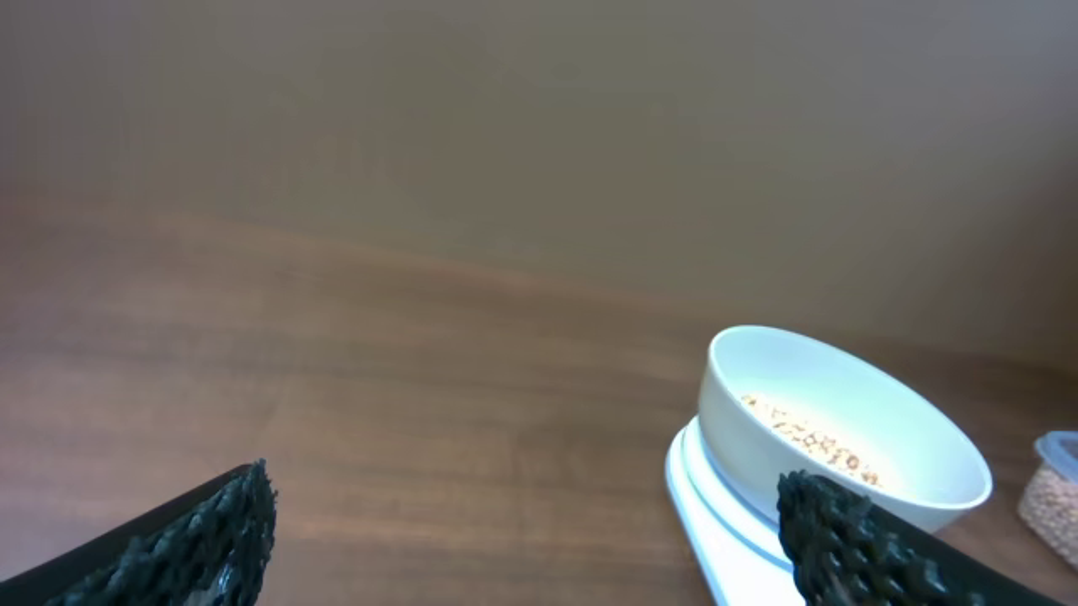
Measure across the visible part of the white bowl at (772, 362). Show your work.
Actual size ≈ 16.9 cm
Edge pixels: (699, 418), (966, 438)
Apparent size = sqrt((966 - 699)^2 + (438 - 418)^2) = 268 px
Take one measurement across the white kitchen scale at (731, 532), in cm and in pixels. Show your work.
Actual size ≈ 4.1 cm
Edge pixels: (689, 536), (753, 509)
Apparent size = sqrt((753 - 689)^2 + (536 - 509)^2) = 69 px
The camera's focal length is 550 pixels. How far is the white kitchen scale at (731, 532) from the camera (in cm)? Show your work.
Depth = focal length * actual size / apparent size = 550 * 4.1 / 69 = 32.7 cm
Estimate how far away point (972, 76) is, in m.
0.602
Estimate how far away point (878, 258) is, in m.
0.703
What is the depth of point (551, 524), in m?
0.329
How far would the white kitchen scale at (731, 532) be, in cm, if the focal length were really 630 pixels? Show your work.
Depth = focal length * actual size / apparent size = 630 * 4.1 / 69 = 37.4 cm
